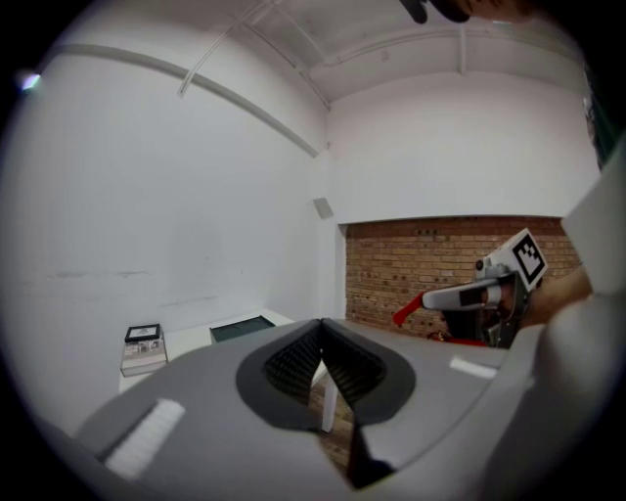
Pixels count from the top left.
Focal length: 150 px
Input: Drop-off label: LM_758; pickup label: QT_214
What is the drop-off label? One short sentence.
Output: The drop-off label is LM_758.
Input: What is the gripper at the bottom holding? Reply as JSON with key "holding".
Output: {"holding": null}
Input: Which object has the greater depth, the surface at x=223, y=250 or the spot seen at x=243, y=326?
Output: surface at x=223, y=250
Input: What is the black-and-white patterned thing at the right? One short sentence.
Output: It is a square black-and-white marker on a white panel.
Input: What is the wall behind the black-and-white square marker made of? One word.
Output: Brick
